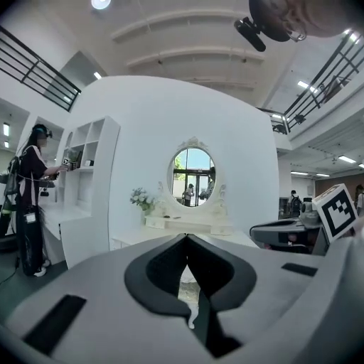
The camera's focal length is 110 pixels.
(1) Is the spot at pixel x=213, y=187 out past 600 mm from the camera? Yes or no?
Solution: Yes.
(2) Looking at this photo, what's the depth of the spot at pixel x=91, y=148? I need it in millimeters. Leave out the unit.
Solution: 1044
(3) How far away does the spot at pixel x=181, y=165 sit from the point where this was shot? I need it in millimeters. Leave out the unit.
Solution: 1030
(4) Need the farther of the spot at pixel x=147, y=201 and the spot at pixel x=93, y=131 from the camera.
Solution: spot at pixel x=93, y=131
